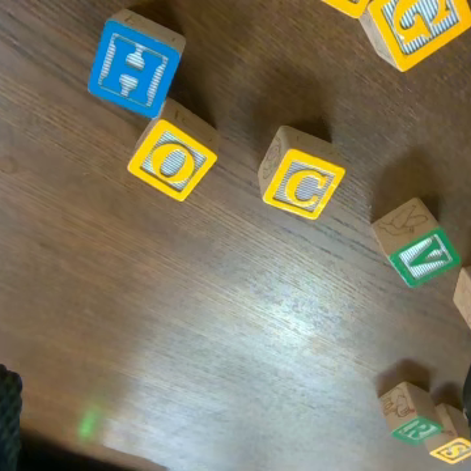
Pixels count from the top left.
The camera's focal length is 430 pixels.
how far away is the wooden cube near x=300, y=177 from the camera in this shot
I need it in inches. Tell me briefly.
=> From where the picture was taken, the wooden cube near x=300, y=177 is about 7.7 inches away.
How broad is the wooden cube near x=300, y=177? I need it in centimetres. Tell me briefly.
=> In reality, the wooden cube near x=300, y=177 is 3.7 centimetres wide.
